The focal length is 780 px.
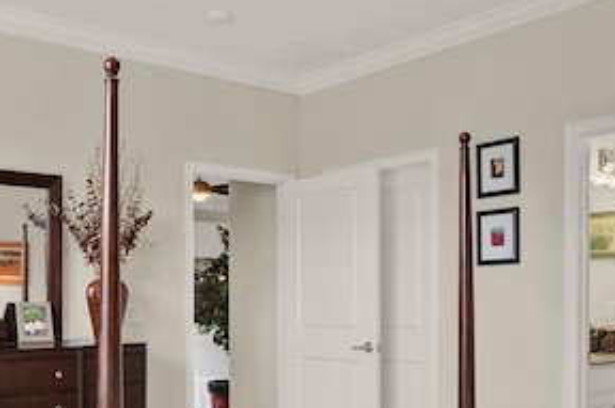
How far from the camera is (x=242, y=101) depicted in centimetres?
532

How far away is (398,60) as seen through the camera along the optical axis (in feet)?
16.7

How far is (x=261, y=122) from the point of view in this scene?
5420 millimetres

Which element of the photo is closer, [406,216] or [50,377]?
[50,377]

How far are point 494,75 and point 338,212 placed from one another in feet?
4.13

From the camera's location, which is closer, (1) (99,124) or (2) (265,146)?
(1) (99,124)

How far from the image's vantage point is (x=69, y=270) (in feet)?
14.0

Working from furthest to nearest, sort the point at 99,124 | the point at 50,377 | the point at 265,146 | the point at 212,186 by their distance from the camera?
the point at 212,186 → the point at 265,146 → the point at 99,124 → the point at 50,377

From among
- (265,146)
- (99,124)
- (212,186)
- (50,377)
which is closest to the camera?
(50,377)

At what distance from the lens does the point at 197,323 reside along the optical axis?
729 centimetres

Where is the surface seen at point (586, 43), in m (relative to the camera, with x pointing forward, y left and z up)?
(4.27, -1.36, 0.78)

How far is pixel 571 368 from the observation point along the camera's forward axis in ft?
13.5

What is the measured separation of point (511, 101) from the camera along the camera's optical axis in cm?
455

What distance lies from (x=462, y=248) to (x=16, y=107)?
99.8 inches

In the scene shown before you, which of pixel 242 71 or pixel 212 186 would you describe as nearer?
pixel 242 71

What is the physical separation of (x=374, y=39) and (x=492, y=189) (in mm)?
1147

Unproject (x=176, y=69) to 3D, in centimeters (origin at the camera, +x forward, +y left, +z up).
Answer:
(495, 84, 84)

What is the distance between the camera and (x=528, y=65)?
14.7 feet

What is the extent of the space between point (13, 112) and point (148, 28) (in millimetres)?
920

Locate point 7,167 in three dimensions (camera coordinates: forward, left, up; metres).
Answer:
(4.12, 1.64, 0.21)

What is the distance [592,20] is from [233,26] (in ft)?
6.06

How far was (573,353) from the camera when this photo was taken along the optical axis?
412cm

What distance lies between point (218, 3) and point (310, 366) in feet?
8.03
